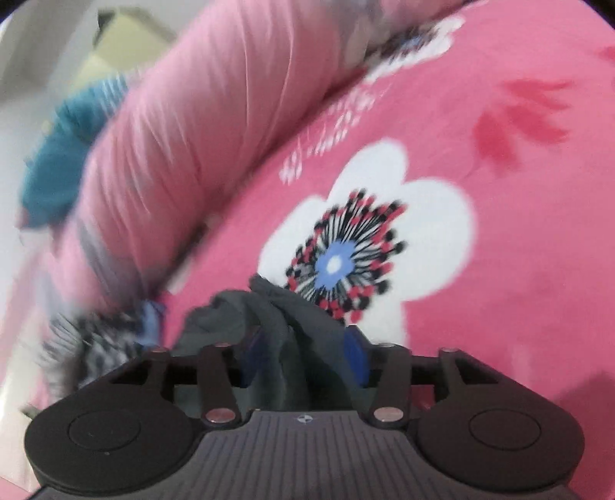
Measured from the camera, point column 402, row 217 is 21 centimeters away.
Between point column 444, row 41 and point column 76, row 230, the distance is 73 centimeters.
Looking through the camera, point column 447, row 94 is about 23 centimeters away.
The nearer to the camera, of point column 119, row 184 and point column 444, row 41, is point column 444, row 41.
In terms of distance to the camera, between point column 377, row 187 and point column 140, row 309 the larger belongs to point column 140, row 309.
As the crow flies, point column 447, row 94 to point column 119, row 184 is 47 centimeters.
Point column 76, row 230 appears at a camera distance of 44 centimeters.
